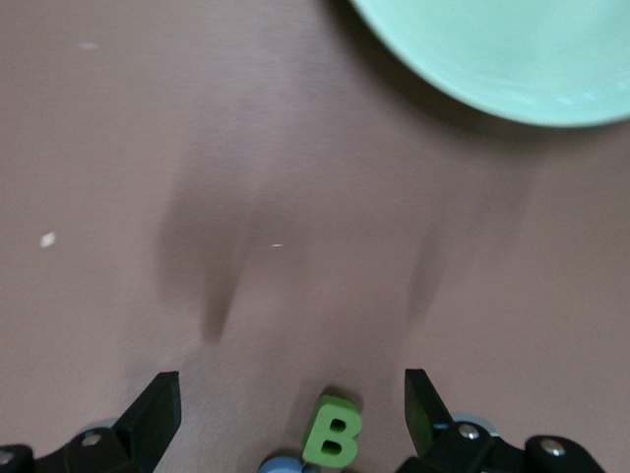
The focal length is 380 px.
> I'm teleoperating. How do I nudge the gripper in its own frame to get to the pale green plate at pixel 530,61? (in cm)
right 10 cm; up 13 cm; forward 1 cm
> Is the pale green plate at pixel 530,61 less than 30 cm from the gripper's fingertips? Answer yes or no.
yes
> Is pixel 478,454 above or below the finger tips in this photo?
below
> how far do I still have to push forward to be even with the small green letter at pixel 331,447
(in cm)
2 cm
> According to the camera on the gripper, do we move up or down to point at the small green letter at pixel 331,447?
down
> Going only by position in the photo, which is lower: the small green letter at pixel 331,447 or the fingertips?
the small green letter at pixel 331,447
